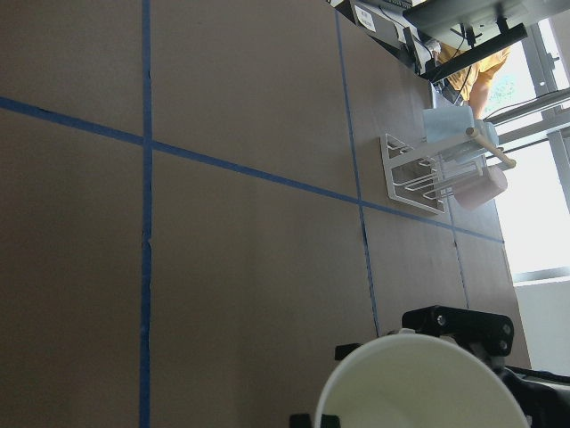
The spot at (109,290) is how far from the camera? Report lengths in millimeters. The camera is 363 millimeters from the spot at (109,290).
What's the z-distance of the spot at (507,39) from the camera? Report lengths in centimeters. That's 109.6 centimeters.
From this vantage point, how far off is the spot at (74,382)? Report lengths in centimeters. It's 32.5 centimeters away.
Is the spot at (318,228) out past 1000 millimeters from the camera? No.
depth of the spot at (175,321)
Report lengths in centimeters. Close to 40.1 centimeters.
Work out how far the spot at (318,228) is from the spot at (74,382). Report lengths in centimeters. approx 37.2 centimeters
